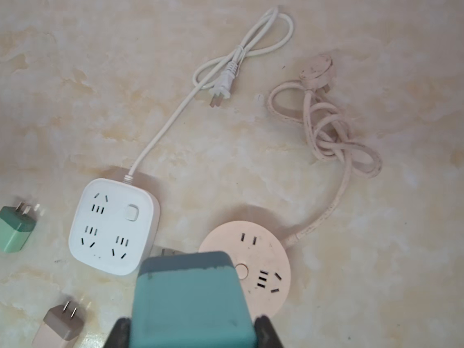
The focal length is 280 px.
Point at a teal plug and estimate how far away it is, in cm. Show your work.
Position in the image: (192, 340)
Opposite edges: (130, 334), (251, 322)
Size in the image = √((251 - 130)² + (334 - 322)²) = 122 px
True size ≈ 3.7 cm
Depth = focal length × true size / size in the image = 280 × 3.7 / 122 = 8.5 cm
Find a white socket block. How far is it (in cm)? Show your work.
Position in the image: (116, 217)
Opposite edges: (75, 214), (153, 239)
Size in the image = √((153 - 75)² + (239 - 214)²) = 82 px
True size ≈ 10.3 cm
Depth = focal length × true size / size in the image = 280 × 10.3 / 82 = 35.2 cm
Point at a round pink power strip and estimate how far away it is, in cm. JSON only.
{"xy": [244, 240], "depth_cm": 29.4}
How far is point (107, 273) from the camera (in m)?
0.348
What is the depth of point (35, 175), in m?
0.393
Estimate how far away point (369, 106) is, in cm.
32.3
